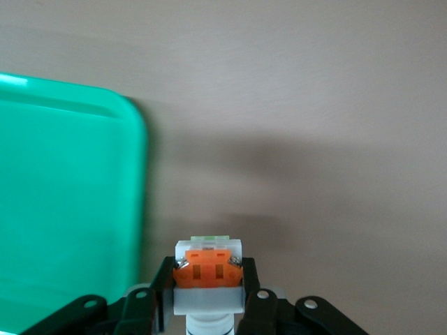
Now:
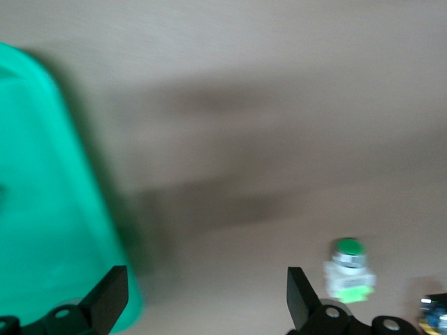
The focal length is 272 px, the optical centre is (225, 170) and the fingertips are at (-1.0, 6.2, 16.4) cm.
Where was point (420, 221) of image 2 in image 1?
out of view
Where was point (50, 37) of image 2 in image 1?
[151, 95]
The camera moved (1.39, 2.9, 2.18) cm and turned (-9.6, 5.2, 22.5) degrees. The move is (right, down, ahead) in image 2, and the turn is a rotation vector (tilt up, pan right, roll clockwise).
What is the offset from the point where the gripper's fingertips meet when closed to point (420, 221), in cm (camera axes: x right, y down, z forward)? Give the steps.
Match in image 1: out of view, so can't triangulate
Depth by eye ≈ 29.0 cm
Right of the camera ≈ 21.1 cm
Down from the camera ≈ 5.5 cm
Offset = (right, down, depth) - fingertips = (21.1, 5.5, 29.0) - (-1.0, 6.2, 16.4) = (22.1, -0.7, 12.6) cm
Would the fingertips close on that exact spot? no
